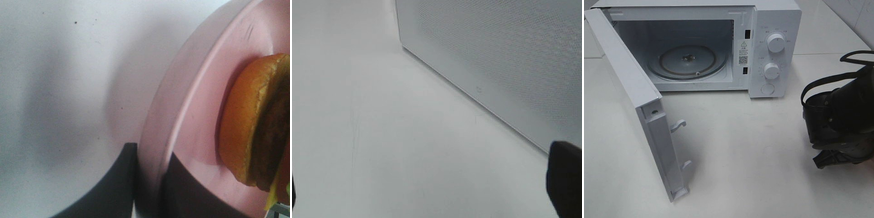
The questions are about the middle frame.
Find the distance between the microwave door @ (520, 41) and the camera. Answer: 364mm.
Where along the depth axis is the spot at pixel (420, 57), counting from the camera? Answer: 556mm.
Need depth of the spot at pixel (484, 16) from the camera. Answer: 386mm.
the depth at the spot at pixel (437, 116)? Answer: 477mm.
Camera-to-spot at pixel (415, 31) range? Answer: 524mm.
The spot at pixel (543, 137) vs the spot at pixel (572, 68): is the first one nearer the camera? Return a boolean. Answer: False
